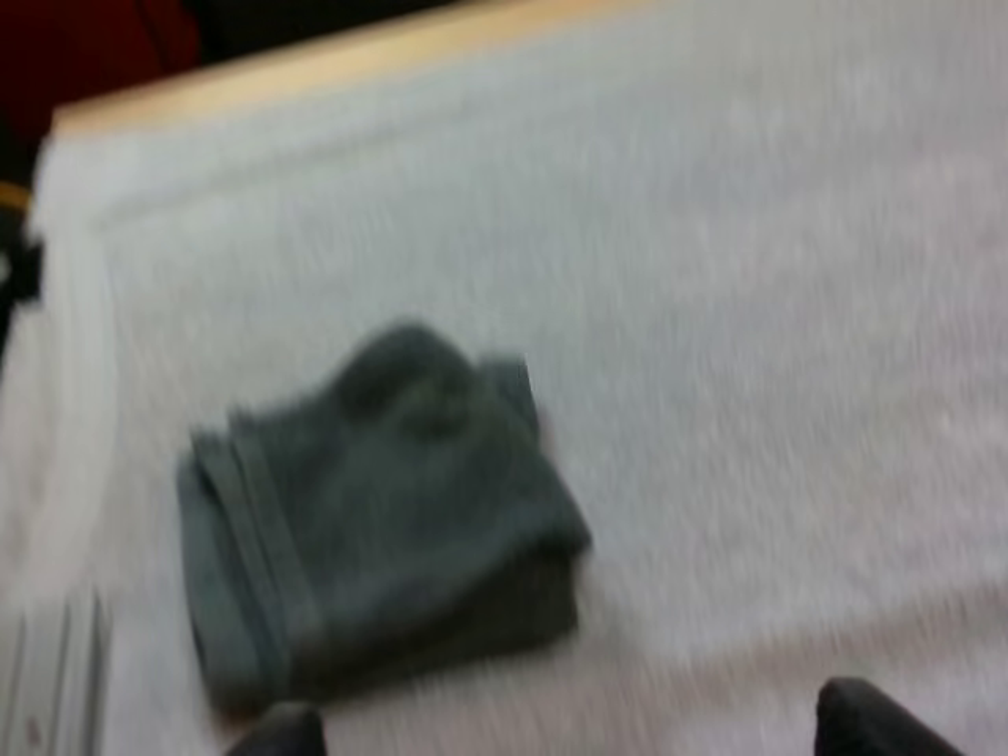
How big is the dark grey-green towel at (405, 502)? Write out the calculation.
Real size ≈ 14.4 cm
Endpoints: (185, 558), (551, 466)
Size in the image = √((551 - 185)² + (558 - 466)²) = 377 px
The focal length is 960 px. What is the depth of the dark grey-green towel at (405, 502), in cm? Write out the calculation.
Depth = focal length · real size / size in the image = 960 · 14.4 / 377 = 36.7 cm
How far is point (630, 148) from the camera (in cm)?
50.0
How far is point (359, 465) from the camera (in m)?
0.38
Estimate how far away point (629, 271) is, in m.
0.45
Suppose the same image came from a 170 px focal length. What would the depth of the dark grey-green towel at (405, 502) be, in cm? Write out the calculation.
Depth = focal length · real size / size in the image = 170 · 14.4 / 377 = 6.5 cm
